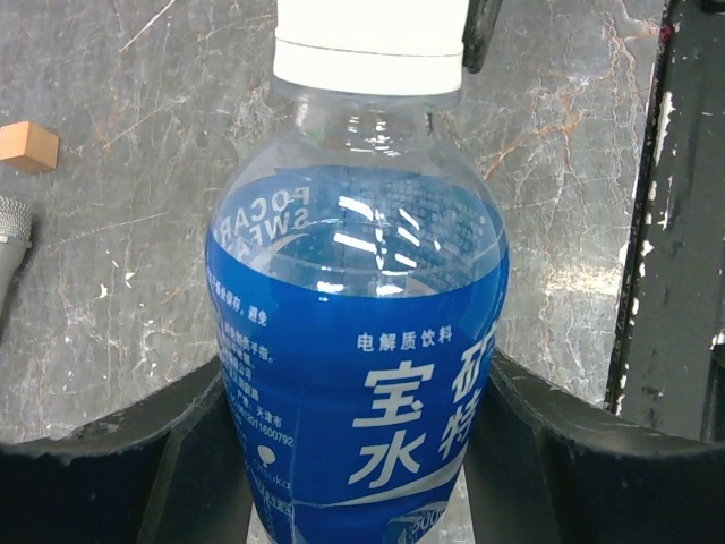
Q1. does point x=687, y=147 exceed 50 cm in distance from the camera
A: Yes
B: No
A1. B

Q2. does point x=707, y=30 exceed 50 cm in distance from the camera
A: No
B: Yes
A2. A

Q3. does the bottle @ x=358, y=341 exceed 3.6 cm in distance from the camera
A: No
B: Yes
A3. B

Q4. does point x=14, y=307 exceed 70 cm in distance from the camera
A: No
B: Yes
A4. A

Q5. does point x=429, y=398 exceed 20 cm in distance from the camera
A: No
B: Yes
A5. A

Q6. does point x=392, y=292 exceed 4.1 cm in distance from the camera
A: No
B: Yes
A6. B

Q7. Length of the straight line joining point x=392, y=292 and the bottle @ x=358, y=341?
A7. 1.0 cm

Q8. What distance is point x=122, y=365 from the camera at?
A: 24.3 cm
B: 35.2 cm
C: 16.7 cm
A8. B

